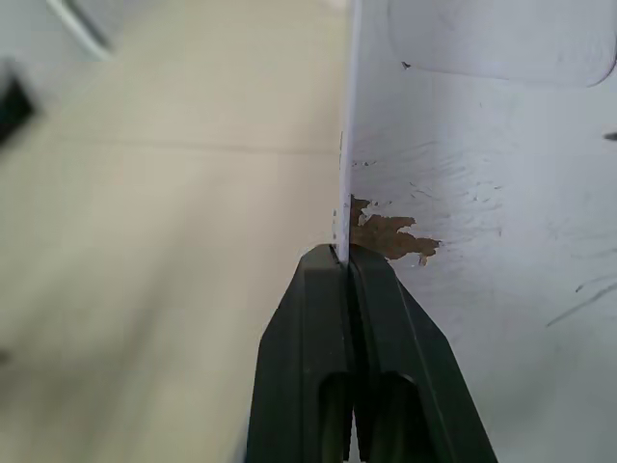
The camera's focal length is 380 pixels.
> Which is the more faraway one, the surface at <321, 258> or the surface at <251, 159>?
The surface at <251, 159>
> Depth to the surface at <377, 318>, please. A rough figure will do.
Approx. 66 millimetres
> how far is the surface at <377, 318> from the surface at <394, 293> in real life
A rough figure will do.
Approx. 7 millimetres
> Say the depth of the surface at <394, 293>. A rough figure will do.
Approx. 70 millimetres
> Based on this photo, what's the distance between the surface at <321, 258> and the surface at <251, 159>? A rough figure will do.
Approx. 304 millimetres
